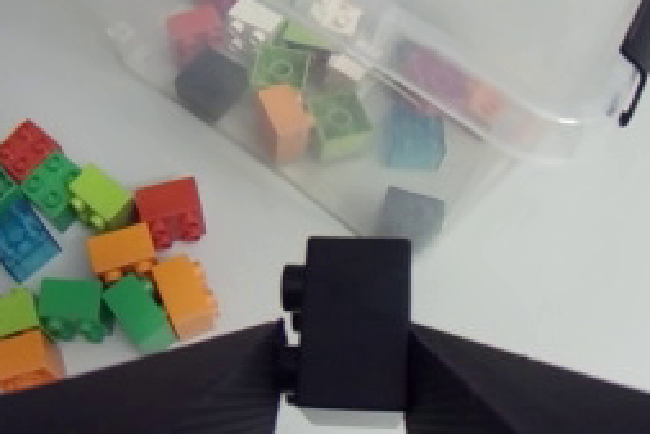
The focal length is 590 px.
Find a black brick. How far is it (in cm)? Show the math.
Position in the image: (350, 319)
Endpoints: (349, 237), (349, 409)
Apparent size = 409 - 237 = 172 px
Physical size ≈ 3.0 cm
Distance = focal length * physical size / apparent size = 590 * 3.0 / 172 = 10.3 cm
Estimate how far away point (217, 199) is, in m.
0.318
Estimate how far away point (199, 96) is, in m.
0.313
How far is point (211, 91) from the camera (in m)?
0.295
